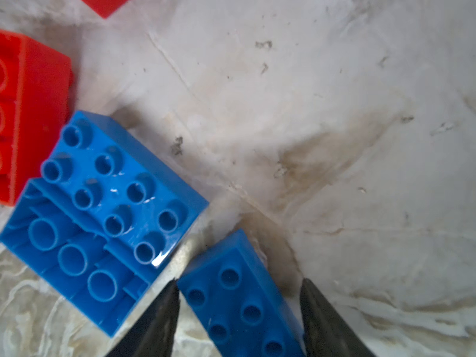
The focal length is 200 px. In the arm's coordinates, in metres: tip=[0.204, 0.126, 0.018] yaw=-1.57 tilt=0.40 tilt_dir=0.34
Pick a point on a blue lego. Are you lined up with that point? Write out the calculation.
Blue lego: at (227, 286)
Where the gripper would land: (237, 291)
Offset right in the image ≈ -0.002 m
Offset up in the image ≈ 0.012 m
Image right, in the arm's axes = (cos(yaw), sin(yaw)) = (cos(-1.57), sin(-1.57)) = (0.001, -1.000)
Image up, in the arm's axes = (-sin(yaw), cos(yaw)) = (1.000, 0.001)
Move = offset right × image right + offset up × image up = -0.002 × (0.001, -1.000) + 0.012 × (1.000, 0.001) = (0.012, 0.002) m
New position = tip + move = (0.204, 0.126) + (0.012, 0.002) = (0.216, 0.128) m
Distance to move = √(0.012² + 0.002²) = 0.012 m
Lined up (within 0.02 m)? 0.012 < 0.02, so yes
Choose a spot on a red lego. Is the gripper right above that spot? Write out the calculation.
Red lego: at (15, 76)
Where the gripper would land: (237, 291)
Offset right in the image ≈ -0.089 m
Offset up in the image ≈ 0.090 m
Image right, in the arm's axes = (cos(yaw), sin(yaw)) = (cos(-1.57), sin(-1.57)) = (0.001, -1.000)
Image up, in the arm's axes = (-sin(yaw), cos(yaw)) = (1.000, 0.001)
Move = offset right × image right + offset up × image up = -0.089 × (0.001, -1.000) + 0.090 × (1.000, 0.001) = (0.090, 0.089) m
New position = tip + move = (0.204, 0.126) + (0.090, 0.089) = (0.294, 0.215) m
Distance to move = √(0.090² + 0.089²) = 0.127 m
Lined up (within 0.02 m)? 0.127 ≥ 0.02, so no
